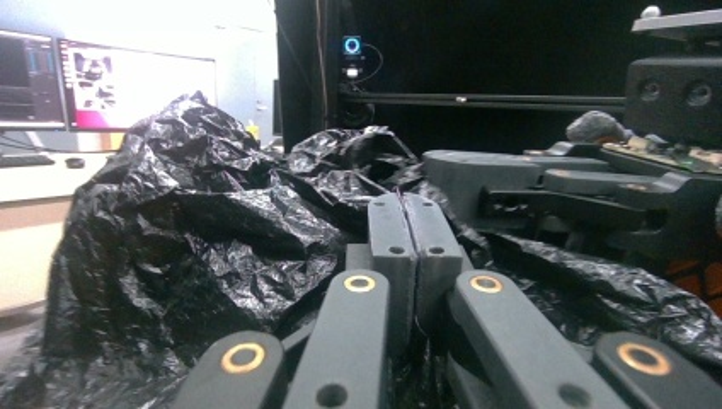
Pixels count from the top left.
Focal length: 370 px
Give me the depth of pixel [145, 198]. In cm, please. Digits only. 10.2
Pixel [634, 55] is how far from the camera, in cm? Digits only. 87.4
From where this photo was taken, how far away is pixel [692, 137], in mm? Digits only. 146
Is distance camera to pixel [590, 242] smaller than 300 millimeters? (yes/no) yes
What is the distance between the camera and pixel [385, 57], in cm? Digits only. 147.2
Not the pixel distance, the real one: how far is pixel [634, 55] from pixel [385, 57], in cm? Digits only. 84.8
